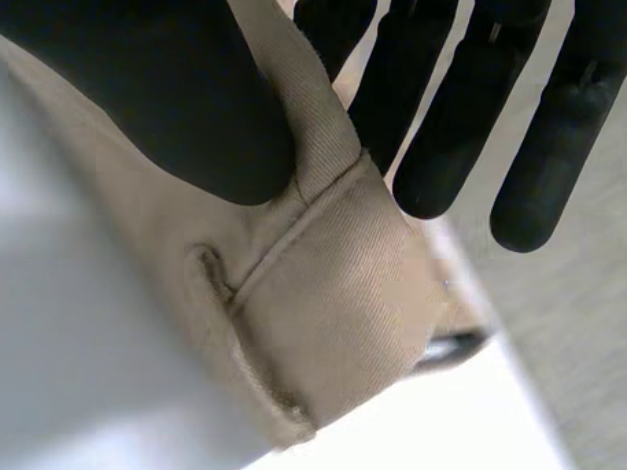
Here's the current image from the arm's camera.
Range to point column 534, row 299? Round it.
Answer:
Point column 534, row 299 lies at roughly 54 cm from the camera.
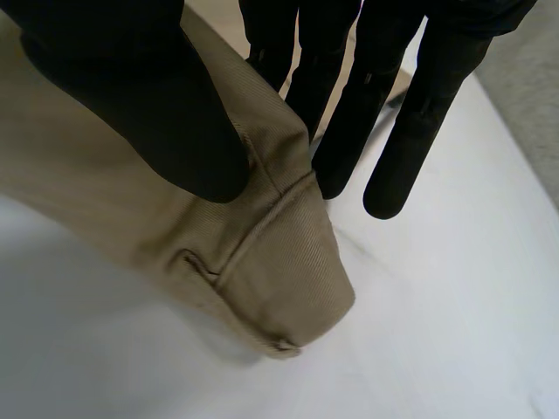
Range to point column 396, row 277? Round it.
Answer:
Point column 396, row 277 lies at roughly 23 cm from the camera.
